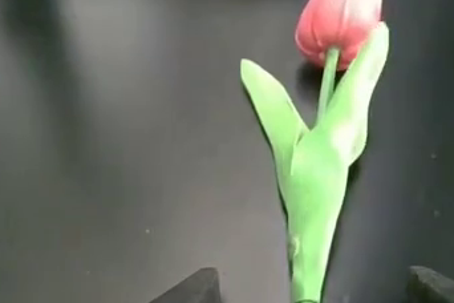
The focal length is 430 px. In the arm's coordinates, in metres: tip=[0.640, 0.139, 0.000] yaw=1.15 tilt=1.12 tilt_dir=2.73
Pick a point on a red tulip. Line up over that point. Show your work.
Red tulip: pixel (341, 13)
Where the gripper would land: (322, 286)
Error right in the image ≈ 0.012 m
Error up in the image ≈ 0.092 m
Image right, in the arm's axes = (cos(yaw), sin(yaw)) = (cos(1.15), sin(1.15)) = (0.408, 0.913)
Image up, in the arm's axes = (-sin(yaw), cos(yaw)) = (-0.913, 0.408)
Move = error right · image right + error up · image up = 0.012 · (0.408, 0.913) + 0.092 · (-0.913, 0.408) = (-0.079, 0.048) m
New position = tip + move = (0.640, 0.139) + (-0.079, 0.048) = (0.561, 0.187) m
Distance to move = √((-0.079)² + 0.048²) = 0.092 m
Lined up before the move (within 0.02 m)? 0.092 ≥ 0.02, so no
